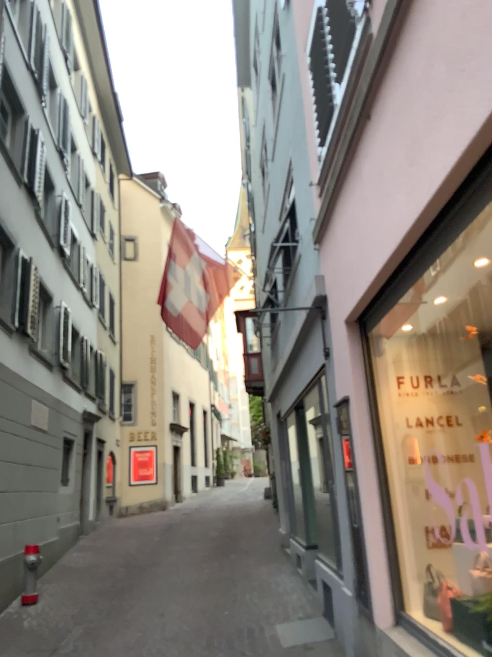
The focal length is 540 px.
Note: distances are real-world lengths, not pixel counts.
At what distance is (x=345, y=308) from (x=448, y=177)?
175cm

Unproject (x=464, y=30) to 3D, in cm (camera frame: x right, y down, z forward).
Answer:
(80, -109, 198)

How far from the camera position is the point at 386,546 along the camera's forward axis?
3736 mm

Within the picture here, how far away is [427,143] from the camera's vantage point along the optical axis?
2.37 metres

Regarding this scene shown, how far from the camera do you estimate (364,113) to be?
131 inches

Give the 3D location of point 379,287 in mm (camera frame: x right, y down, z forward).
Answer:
(846, -251, 3438)

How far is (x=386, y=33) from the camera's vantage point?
9.09 feet

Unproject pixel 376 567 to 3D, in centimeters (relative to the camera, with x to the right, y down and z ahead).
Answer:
(89, 165, 369)

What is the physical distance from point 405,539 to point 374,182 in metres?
2.47

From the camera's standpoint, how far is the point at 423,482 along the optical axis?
3861mm

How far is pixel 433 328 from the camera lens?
4043 millimetres

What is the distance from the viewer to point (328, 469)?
4918 millimetres

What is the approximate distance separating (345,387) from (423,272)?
1.46 meters

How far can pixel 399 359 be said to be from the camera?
4.17m

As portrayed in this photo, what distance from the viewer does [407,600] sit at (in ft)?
12.1
